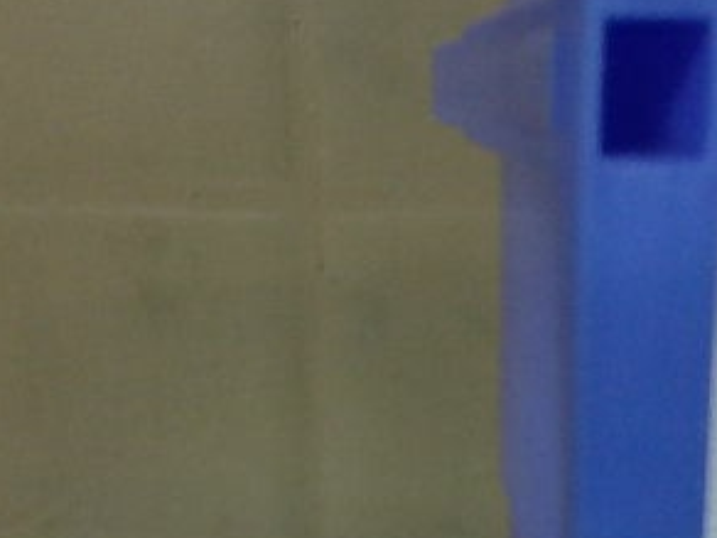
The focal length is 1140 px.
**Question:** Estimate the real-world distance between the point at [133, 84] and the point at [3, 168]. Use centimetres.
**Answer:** My estimate is 4.5 centimeters.

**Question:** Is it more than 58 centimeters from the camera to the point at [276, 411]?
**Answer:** nope

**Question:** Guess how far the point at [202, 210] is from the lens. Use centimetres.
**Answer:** I'd say 35.0 centimeters.

